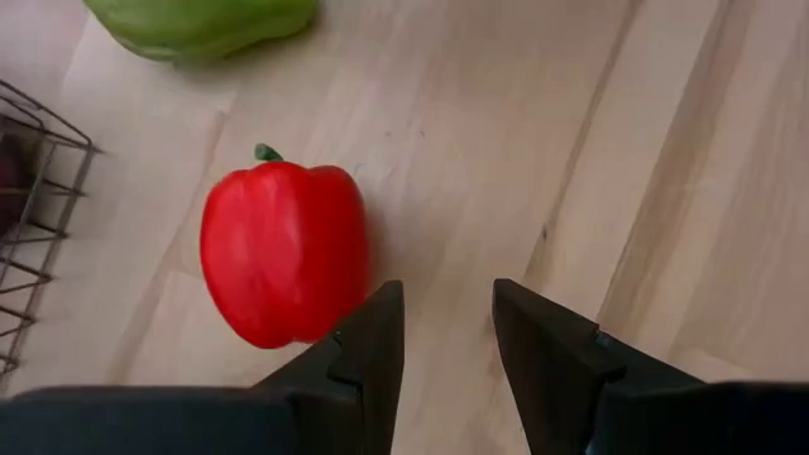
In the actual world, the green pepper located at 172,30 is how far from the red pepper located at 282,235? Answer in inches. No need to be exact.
Around 4 inches, point to point.
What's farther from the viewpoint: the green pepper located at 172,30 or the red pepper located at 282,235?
The green pepper is more distant.
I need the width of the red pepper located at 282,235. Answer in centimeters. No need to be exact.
7 centimeters, roughly.
